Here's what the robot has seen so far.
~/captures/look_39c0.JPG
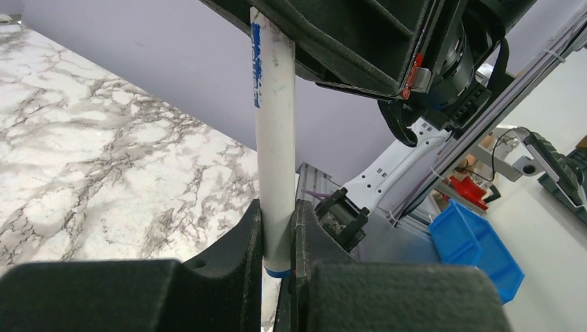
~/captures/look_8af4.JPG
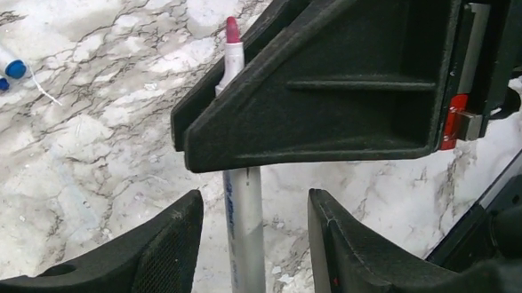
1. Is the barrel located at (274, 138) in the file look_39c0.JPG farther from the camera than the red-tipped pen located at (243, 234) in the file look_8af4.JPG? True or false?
false
